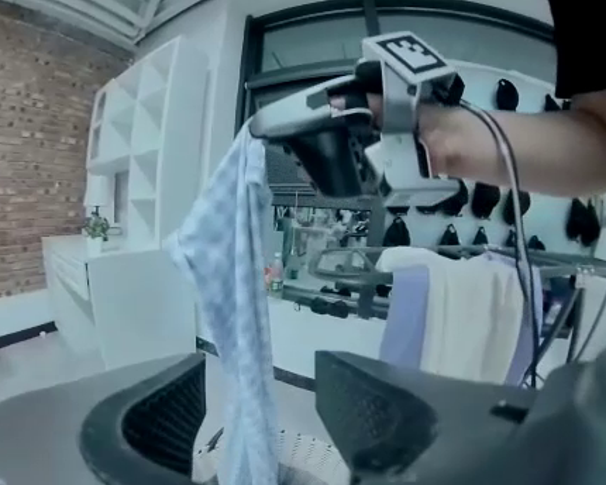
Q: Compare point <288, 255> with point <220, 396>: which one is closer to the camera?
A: point <220, 396>
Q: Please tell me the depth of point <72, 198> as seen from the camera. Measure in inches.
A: ~40.2 inches
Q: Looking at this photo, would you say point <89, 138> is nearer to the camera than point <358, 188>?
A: no
